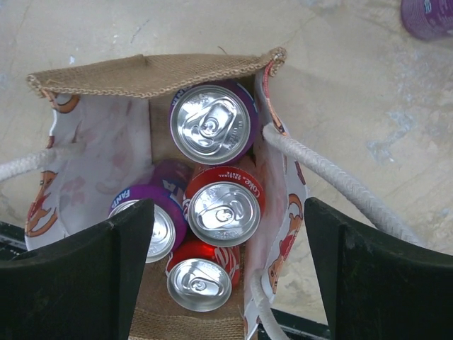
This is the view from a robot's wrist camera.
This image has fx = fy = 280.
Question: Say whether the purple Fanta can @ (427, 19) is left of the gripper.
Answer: nope

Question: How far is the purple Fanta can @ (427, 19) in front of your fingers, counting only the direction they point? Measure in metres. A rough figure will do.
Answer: 0.16

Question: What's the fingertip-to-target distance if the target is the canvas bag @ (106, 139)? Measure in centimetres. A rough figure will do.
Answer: 16

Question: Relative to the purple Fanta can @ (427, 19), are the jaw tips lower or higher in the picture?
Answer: lower

